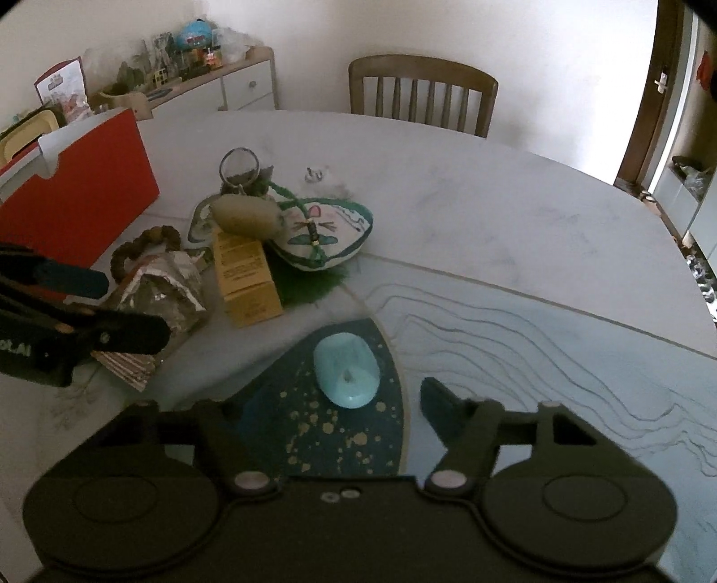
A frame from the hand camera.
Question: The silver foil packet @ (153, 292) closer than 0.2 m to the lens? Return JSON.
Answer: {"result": true}

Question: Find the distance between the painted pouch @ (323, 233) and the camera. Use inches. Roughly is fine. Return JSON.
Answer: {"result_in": 8}

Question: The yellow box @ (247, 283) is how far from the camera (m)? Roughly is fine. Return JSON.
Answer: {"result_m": 0.17}

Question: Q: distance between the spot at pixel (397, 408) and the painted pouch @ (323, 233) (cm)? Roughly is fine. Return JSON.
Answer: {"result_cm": 11}

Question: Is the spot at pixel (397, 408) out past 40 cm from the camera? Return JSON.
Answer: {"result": false}

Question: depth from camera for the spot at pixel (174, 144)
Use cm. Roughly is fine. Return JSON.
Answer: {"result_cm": 41}

